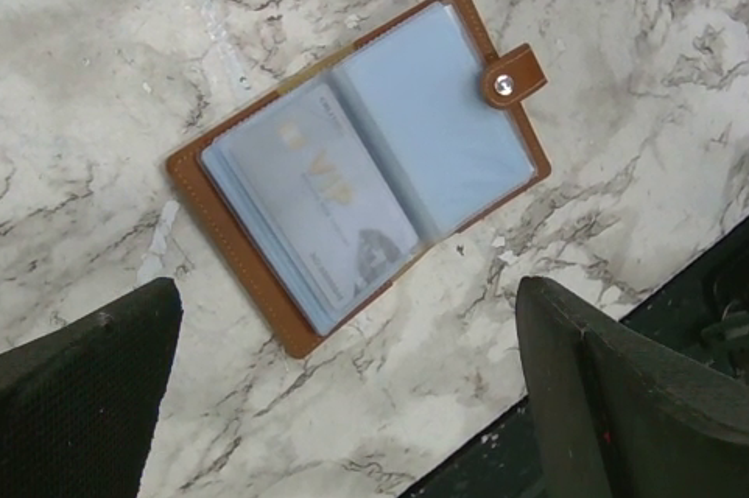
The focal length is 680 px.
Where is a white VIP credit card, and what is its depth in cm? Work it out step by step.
Location: (307, 168)
Edges: (269, 106), (377, 286)
Size in the image = √((377 − 269)² + (286 − 106)²) = 210 px
Physical size ≈ 9.3 cm
Depth = focal length × physical size ÷ size in the image = 680 × 9.3 ÷ 210 = 30.1 cm
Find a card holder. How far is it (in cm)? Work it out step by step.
Location: (385, 148)
Edges: (227, 262), (533, 53)
Size in the image = √((533 − 227)² + (262 − 53)²) = 371 px
Physical size ≈ 16.6 cm
Depth = focal length × physical size ÷ size in the image = 680 × 16.6 ÷ 371 = 30.4 cm
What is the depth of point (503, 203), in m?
0.331
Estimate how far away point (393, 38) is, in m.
0.299
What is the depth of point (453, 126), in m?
0.309
